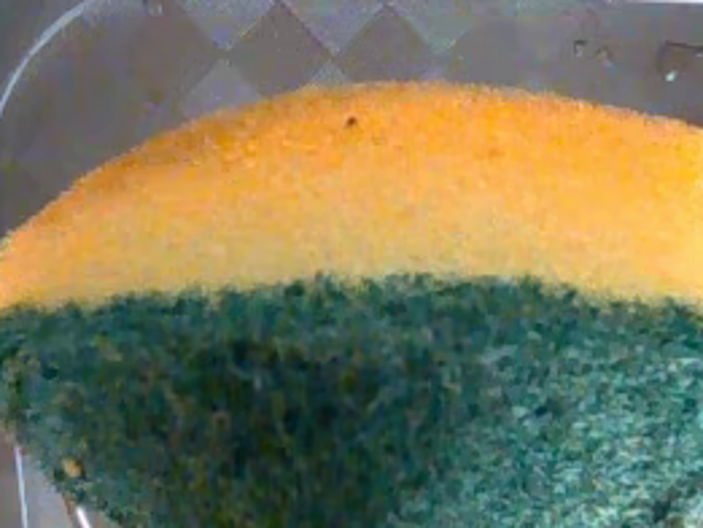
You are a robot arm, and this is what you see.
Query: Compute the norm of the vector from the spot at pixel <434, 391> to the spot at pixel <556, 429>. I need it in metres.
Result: about 0.010 m
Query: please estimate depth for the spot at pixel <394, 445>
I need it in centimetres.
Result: about 6.3 cm
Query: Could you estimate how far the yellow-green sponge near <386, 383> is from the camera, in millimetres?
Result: about 62 mm
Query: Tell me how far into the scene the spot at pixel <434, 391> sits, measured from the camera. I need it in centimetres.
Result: about 6.2 cm
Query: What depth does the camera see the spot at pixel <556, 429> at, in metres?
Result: about 0.064 m
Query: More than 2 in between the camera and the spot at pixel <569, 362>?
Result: yes
